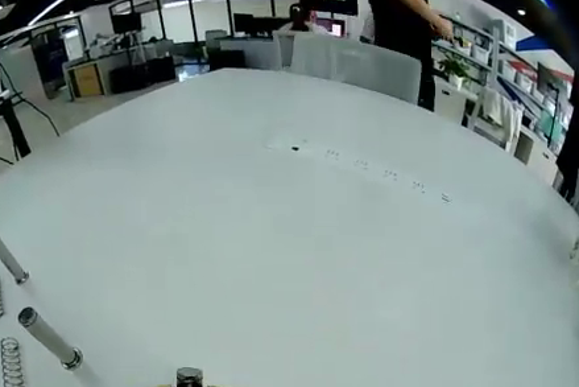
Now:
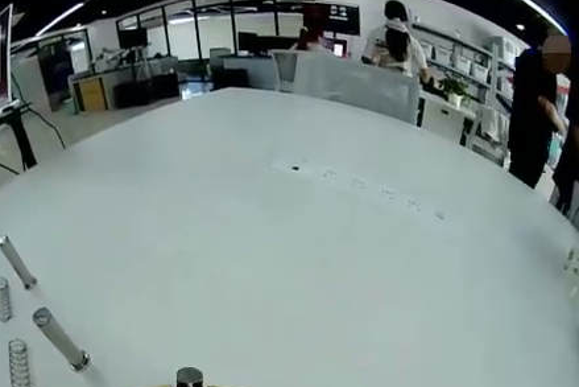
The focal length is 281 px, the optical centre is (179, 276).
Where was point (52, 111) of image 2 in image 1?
[48, 99]
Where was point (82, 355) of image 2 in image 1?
[74, 353]
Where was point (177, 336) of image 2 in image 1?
[171, 329]
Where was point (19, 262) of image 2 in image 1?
[9, 257]
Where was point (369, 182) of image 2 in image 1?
[372, 163]
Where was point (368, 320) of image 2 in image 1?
[373, 310]
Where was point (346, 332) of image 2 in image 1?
[350, 323]
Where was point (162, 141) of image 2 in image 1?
[157, 125]
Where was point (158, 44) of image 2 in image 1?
[153, 28]
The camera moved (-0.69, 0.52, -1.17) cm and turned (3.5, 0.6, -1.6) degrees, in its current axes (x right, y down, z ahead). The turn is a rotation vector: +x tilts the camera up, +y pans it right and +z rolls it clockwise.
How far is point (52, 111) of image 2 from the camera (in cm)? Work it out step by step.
Match in image 1: (48, 99)
Lens distortion: too large to triangulate
Depth ~ 420.2 cm
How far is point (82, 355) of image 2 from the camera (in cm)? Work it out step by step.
Match in image 1: (74, 353)
Lens distortion: too large to triangulate
Depth ~ 19.1 cm
